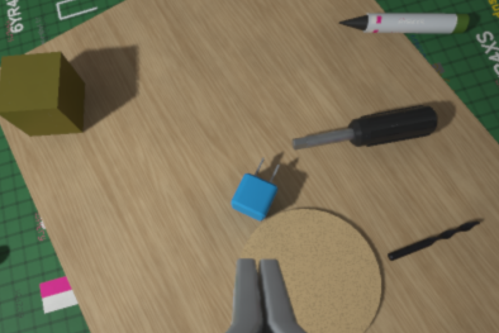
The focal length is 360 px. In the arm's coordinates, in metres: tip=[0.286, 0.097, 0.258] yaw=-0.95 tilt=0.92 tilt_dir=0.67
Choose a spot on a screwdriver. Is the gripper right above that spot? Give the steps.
Screwdriver: at (378, 128)
Going straight down, the gripper lands at: (240, 278)
Offset right in the picture ≈ 0.103 m
Offset up in the picture ≈ 0.112 m
Picture right, in the arm's axes = (cos(yaw), sin(yaw)) = (cos(-0.95), sin(-0.95)) = (0.582, -0.813)
Picture up, in the arm's axes = (-sin(yaw), cos(yaw)) = (0.813, 0.582)
Move = offset right × picture right + offset up × picture up = 0.103 × (0.582, -0.813) + 0.112 × (0.813, 0.582) = (0.151, -0.019) m
New position = tip + move = (0.286, 0.097) + (0.151, -0.019) = (0.437, 0.078) m
Distance to move = √(0.151² + (-0.019)²) = 0.152 m
Lined up (within 0.02 m)? 0.152 ≥ 0.02, so no
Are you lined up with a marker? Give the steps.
Marker: at (409, 23)
Going straight down, the gripper lands at: (240, 278)
Offset right in the picture ≈ 0.141 m
Offset up in the picture ≈ 0.209 m
Picture right, in the arm's axes = (cos(yaw), sin(yaw)) = (cos(-0.95), sin(-0.95)) = (0.582, -0.813)
Picture up, in the arm's axes = (-sin(yaw), cos(yaw)) = (0.813, 0.582)
Move = offset right × picture right + offset up × picture up = 0.141 × (0.582, -0.813) + 0.209 × (0.813, 0.582) = (0.252, 0.007) m
New position = tip + move = (0.286, 0.097) + (0.252, 0.007) = (0.538, 0.104) m
Distance to move = √(0.252² + 0.007²) = 0.252 m
Lined up (within 0.02 m)? 0.252 ≥ 0.02, so no
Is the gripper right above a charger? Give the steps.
Charger: at (255, 195)
Going straight down, the gripper lands at: (240, 278)
Offset right in the picture ≈ 0.010 m
Offset up in the picture ≈ 0.059 m
Picture right, in the arm's axes = (cos(yaw), sin(yaw)) = (cos(-0.95), sin(-0.95)) = (0.582, -0.813)
Picture up, in the arm's axes = (-sin(yaw), cos(yaw)) = (0.813, 0.582)
Move = offset right × picture right + offset up × picture up = 0.010 × (0.582, -0.813) + 0.059 × (0.813, 0.582) = (0.054, 0.026) m
New position = tip + move = (0.286, 0.097) + (0.054, 0.026) = (0.340, 0.123) m
Distance to move = √(0.054² + 0.026²) = 0.060 m
Lined up (within 0.02 m)? 0.060 ≥ 0.02, so no
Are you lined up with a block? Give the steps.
Block: at (41, 94)
Going straight down, the gripper lands at: (240, 278)
Offset right in the picture ≈ -0.150 m
Offset up in the picture ≈ 0.133 m
Picture right, in the arm's axes = (cos(yaw), sin(yaw)) = (cos(-0.95), sin(-0.95)) = (0.582, -0.813)
Picture up, in the arm's axes = (-sin(yaw), cos(yaw)) = (0.813, 0.582)
Move = offset right × picture right + offset up × picture up = -0.150 × (0.582, -0.813) + 0.133 × (0.813, 0.582) = (0.021, 0.199) m
New position = tip + move = (0.286, 0.097) + (0.021, 0.199) = (0.307, 0.296) m
Distance to move = √(0.021² + 0.199²) = 0.200 m
Lined up (within 0.02 m)? 0.200 ≥ 0.02, so no
